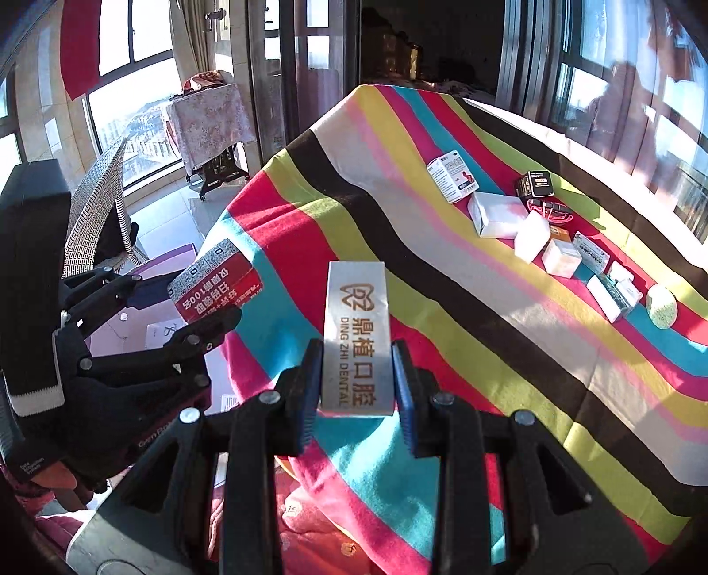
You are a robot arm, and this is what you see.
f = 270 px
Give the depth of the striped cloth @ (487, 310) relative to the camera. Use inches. The depth is 10.5 inches.
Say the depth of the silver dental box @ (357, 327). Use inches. The camera is 4.8 inches from the silver dental box @ (357, 327).
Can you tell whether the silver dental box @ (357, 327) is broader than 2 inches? no
